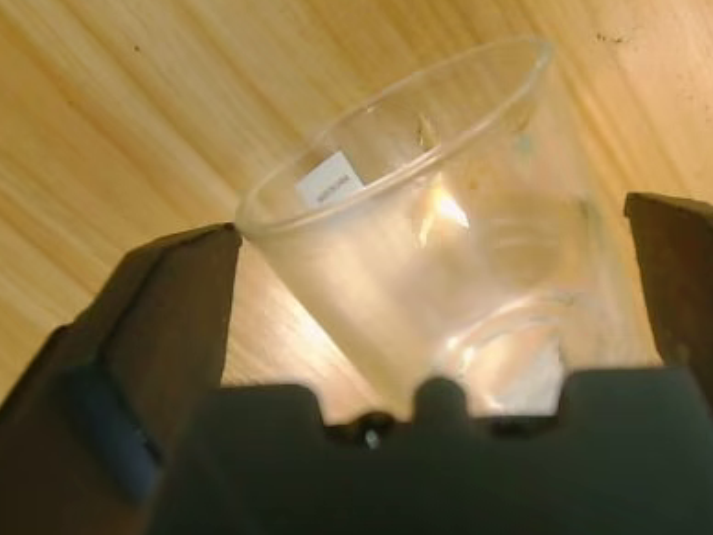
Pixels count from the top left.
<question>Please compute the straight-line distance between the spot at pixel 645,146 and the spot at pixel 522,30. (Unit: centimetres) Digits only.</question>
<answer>5</answer>
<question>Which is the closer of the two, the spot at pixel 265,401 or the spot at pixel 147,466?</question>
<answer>spot at pixel 265,401</answer>
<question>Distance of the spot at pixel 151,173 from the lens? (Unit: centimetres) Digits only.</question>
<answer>15</answer>
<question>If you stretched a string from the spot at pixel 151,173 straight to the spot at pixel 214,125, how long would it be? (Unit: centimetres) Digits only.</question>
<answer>2</answer>
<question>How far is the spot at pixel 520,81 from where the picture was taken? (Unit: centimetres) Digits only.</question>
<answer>14</answer>
